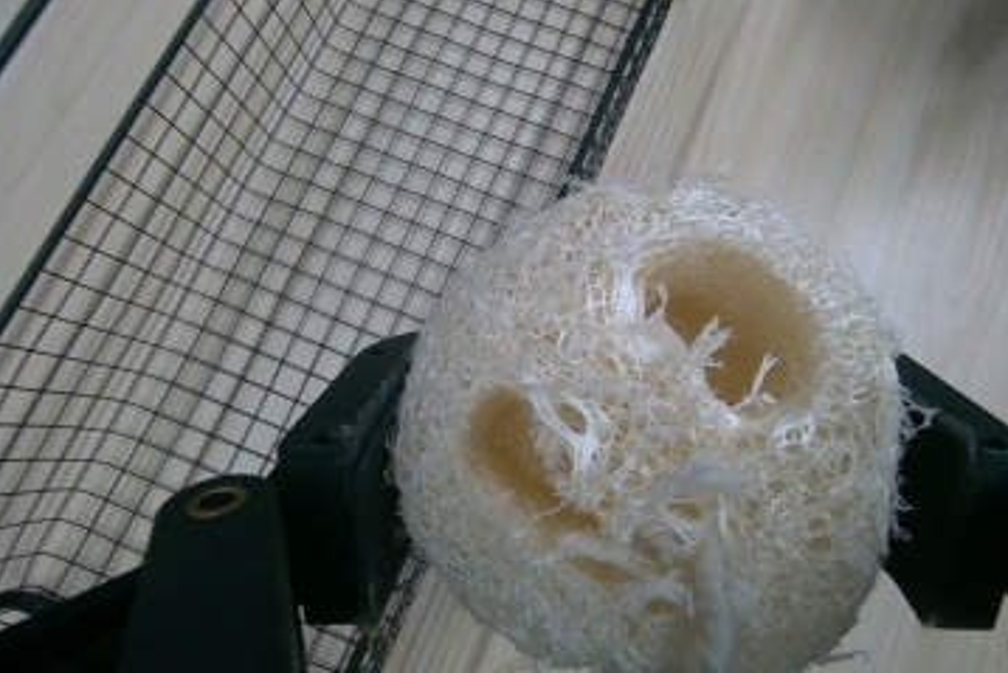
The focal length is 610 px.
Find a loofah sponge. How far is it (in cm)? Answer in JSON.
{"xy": [651, 420], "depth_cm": 6.8}
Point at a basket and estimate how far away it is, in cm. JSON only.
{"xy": [344, 130], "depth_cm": 28.5}
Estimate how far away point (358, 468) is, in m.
0.069
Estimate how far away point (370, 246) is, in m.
0.274
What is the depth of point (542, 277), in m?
0.072
